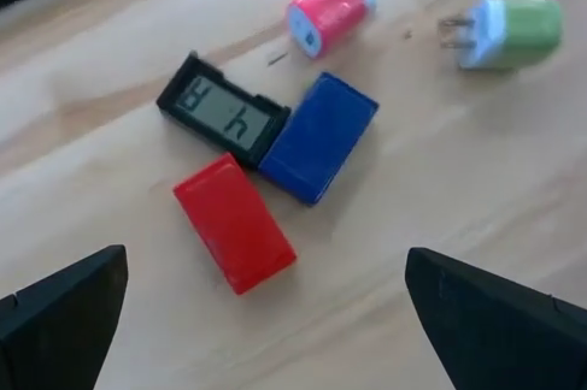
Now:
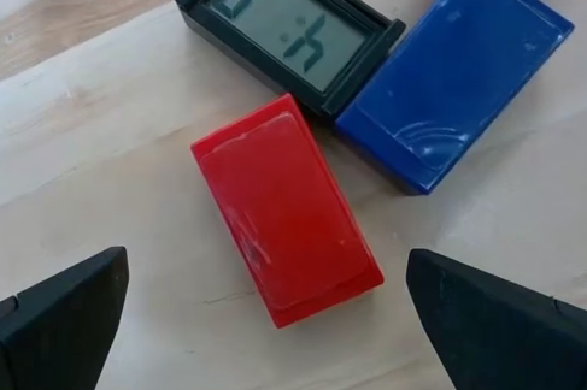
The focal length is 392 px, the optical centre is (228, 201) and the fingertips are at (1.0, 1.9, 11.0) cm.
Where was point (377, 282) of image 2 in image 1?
[294, 260]
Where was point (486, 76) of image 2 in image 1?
[338, 134]
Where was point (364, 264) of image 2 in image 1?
[285, 249]
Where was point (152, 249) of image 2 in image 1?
[149, 260]
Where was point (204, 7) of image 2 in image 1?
[173, 105]
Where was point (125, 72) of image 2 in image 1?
[124, 147]
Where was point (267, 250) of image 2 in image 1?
[226, 246]
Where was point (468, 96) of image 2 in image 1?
[331, 146]
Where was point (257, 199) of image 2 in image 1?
[217, 216]
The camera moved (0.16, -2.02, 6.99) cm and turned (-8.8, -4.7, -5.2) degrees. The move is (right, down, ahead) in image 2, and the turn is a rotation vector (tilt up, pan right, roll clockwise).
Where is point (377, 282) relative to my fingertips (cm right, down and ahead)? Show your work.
In image 1: (294, 260)
Lens distortion: small
Without the rotation = (294, 260) rotated by (8.8, 4.7, 5.2) degrees = (324, 207)
Shift in y = 207 − 282 = -75 px
Pixels from centre = 207 − 201 = 6 px
Depth = (focal length × move down − pixels from centre × move ahead) / shift = (392 × (-2.02) − 6 × 6.99) / (-75) = (-791.84 − 41.94) / (-75) = -833.78 / (-75) = 11.1 cm
Right of the camera = (x − centre x) × depth / focal length = (377 − 228) × 11.1 / 392 = 4.2 cm
Down from the camera = (y − centre y) × depth / focal length = (282 − 201) × 11.1 / 392 = 2.3 cm
Offset = (right, down, depth) − fingertips = (4.2, 2.3, 11.1) − (1.0, 1.9, 11.0) = (3.2, 0.4, 0.1) cm
Between the fingers? maybe
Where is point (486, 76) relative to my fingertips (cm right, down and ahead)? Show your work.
In image 1: (338, 134)
Lens distortion: small
Without the rotation = (338, 134) rotated by (8.8, 4.7, 5.2) degrees = (387, 80)
Shift in x = 387 − 486 = -99 px
Pixels from centre = 387 − 228 = 159 px
Depth = (focal length × move right − pixels from centre × move ahead) / shift = (392 × 0.16 − 159 × 6.99) / (-99) = (62.72 − 1111.41) / (-99) = -1048.69 / (-99) = 10.6 cm
Right of the camera = (x − centre x) × depth / focal length = (486 − 228) × 10.6 / 392 = 7.0 cm
Down from the camera = (y − centre y) × depth / focal length = (76 − 201) × 10.6 / 392 = -3.4 cm
Offset = (right, down, depth) − fingertips = (7.0, -3.4, 10.6) − (1.0, 1.9, 11.0) = (6.0, -5.3, -0.4) cm
Between the fingers? no
